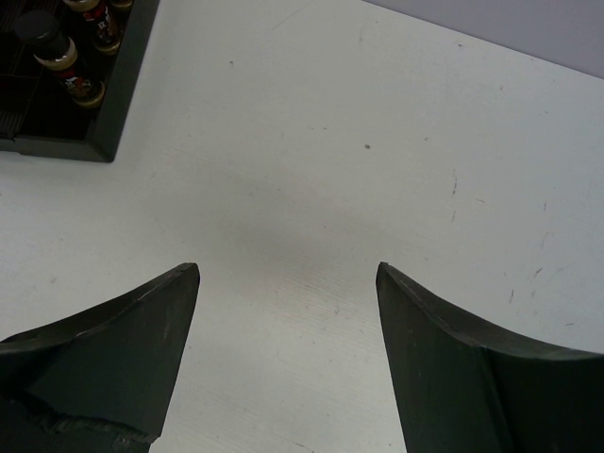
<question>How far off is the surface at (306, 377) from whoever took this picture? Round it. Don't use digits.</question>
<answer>thirty-six centimetres</answer>
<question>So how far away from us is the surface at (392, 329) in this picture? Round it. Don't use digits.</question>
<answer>thirteen centimetres</answer>
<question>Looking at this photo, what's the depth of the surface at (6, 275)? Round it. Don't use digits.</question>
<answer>thirty-nine centimetres</answer>
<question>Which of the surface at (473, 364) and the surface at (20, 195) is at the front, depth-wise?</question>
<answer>the surface at (473, 364)</answer>
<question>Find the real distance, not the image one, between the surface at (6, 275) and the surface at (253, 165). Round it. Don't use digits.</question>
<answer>twenty-nine centimetres</answer>
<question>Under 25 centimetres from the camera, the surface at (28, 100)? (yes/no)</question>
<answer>no</answer>
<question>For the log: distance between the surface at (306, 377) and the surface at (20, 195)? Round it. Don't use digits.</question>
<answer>thirty-seven centimetres</answer>
